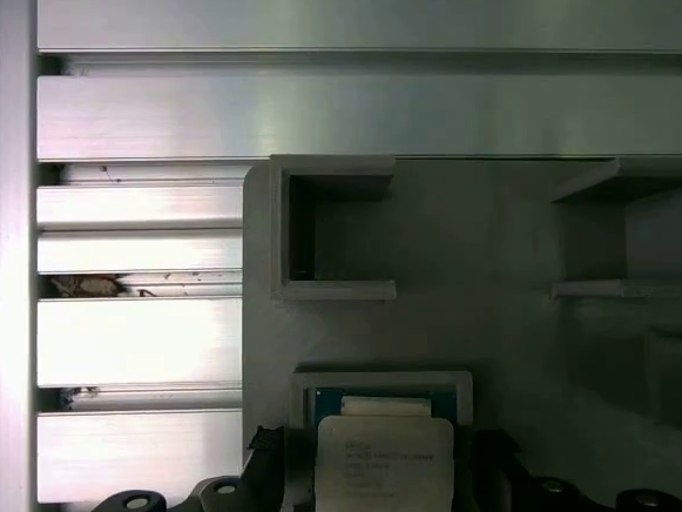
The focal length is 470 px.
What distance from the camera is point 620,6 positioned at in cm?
17.2

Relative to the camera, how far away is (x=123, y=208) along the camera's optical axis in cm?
16.7

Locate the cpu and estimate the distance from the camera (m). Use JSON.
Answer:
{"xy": [384, 472], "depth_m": 0.142}

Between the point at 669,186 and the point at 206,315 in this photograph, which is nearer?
the point at 669,186

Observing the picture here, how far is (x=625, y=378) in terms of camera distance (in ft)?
0.522

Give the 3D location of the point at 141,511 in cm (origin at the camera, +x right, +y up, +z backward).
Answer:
(-4.1, -5.2, -9.3)

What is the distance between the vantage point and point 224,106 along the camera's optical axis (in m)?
0.168

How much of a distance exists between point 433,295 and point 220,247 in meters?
0.077

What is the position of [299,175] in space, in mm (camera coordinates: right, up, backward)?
(-11, 21, -124)

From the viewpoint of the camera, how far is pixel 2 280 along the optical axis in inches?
6.50

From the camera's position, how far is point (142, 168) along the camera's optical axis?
6.63 inches

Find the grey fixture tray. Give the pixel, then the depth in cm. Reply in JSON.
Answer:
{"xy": [505, 331], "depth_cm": 15.9}

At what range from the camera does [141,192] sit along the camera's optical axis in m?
0.167

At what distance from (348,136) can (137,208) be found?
79 mm

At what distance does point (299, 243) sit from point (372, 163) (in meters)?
0.032

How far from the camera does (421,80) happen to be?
0.169m

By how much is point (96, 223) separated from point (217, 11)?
0.088 metres

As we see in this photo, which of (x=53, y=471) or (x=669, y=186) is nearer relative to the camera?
(x=669, y=186)
